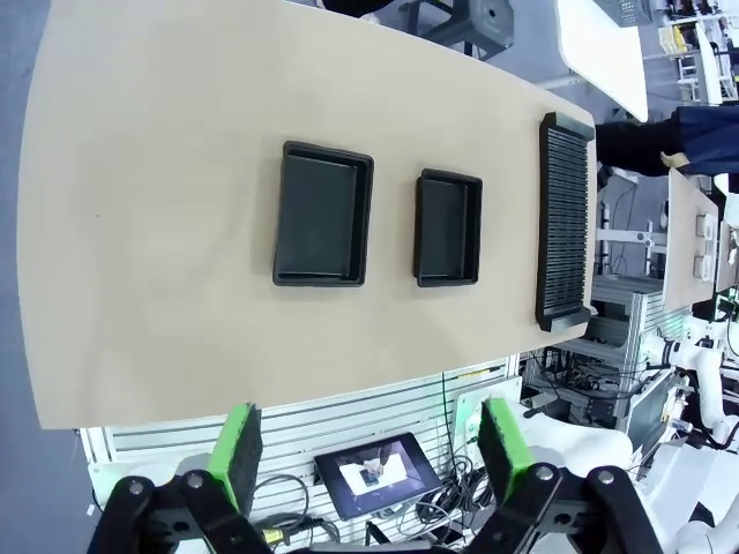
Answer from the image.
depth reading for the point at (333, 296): 61.3 cm
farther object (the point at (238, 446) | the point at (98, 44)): the point at (98, 44)
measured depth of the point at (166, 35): 42.9 cm
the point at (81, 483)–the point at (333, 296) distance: 133.1 cm
